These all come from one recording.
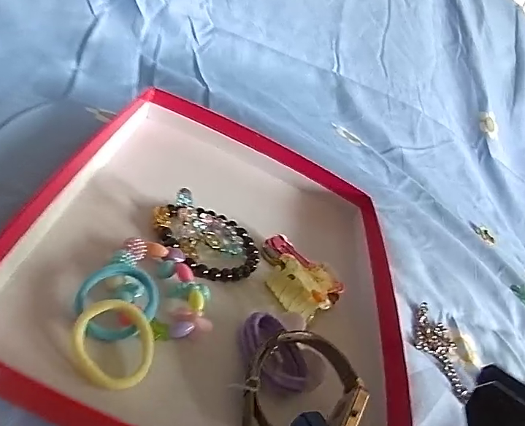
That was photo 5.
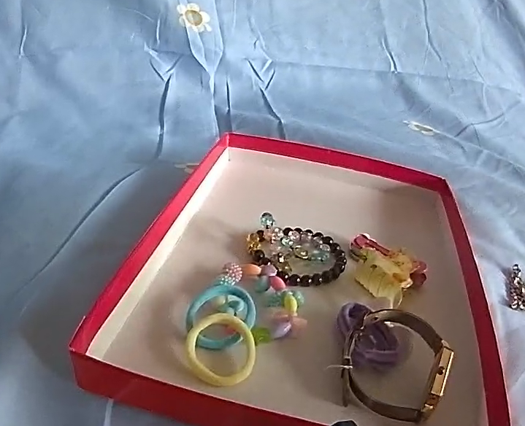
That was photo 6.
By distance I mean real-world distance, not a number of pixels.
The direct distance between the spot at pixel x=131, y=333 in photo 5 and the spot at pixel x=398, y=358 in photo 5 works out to 15.1 cm.
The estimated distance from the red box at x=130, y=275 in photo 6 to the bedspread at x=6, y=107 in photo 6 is 42.7 cm.
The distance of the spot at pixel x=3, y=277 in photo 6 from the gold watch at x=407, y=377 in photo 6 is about 26.7 cm.
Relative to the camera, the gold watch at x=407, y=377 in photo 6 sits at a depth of 22.1 cm.
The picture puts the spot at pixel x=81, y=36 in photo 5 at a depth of 45.5 cm.
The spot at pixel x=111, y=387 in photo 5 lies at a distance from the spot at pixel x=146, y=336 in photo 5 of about 2.8 cm.
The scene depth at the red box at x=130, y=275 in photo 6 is 24.0 cm.
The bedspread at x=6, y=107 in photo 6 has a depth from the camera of 52.4 cm.
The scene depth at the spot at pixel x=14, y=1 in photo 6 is 52.2 cm.
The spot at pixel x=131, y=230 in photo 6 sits 30.6 cm from the camera.
